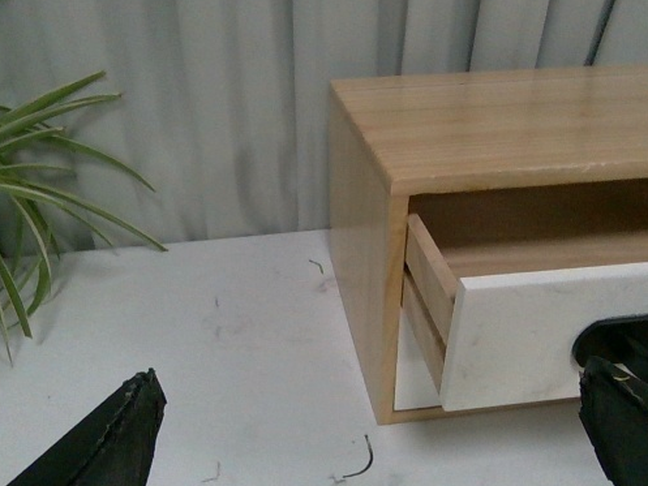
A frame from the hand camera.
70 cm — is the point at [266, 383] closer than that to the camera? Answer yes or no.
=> Yes.
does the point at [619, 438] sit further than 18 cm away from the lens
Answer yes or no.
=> No.
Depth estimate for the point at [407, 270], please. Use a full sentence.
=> Looking through the camera, the point at [407, 270] is about 32.4 cm away.
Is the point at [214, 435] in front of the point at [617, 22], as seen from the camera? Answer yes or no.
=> Yes.
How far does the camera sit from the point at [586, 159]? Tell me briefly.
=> The point at [586, 159] is at a depth of 31.6 cm.
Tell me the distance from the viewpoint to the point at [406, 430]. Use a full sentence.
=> By my estimate, the point at [406, 430] is 39.7 cm from the camera.
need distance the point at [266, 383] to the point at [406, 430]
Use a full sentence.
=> Taking depth into account, the point at [266, 383] and the point at [406, 430] are 12.3 cm apart.
